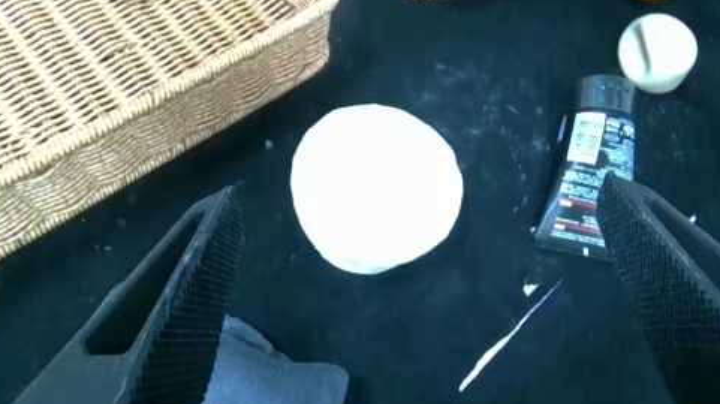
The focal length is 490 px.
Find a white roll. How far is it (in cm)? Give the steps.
Position in the image: (377, 177)
Edges: (296, 214), (454, 154)
Size in pixels = √((454 − 296)² + (214 − 154)²) = 169 px
Physical size ≈ 10.5 cm
Depth = focal length × physical size / size in pixels = 490 × 10.5 / 169 = 30.4 cm
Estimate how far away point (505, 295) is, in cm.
32.0
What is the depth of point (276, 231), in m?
0.306
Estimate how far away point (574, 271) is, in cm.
33.6
